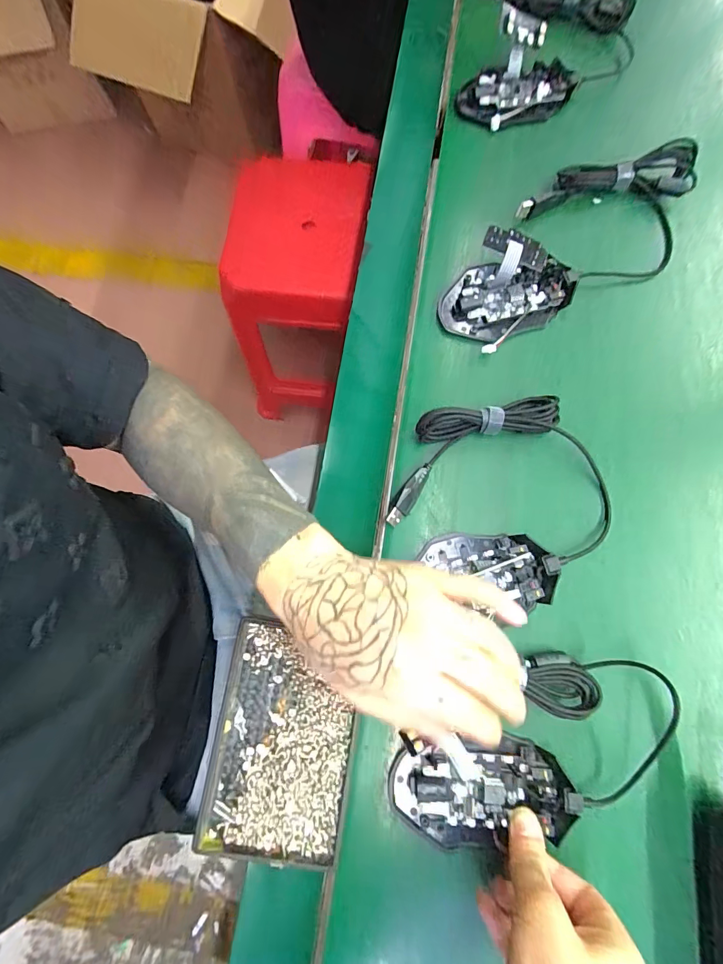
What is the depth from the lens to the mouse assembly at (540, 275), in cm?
35.2
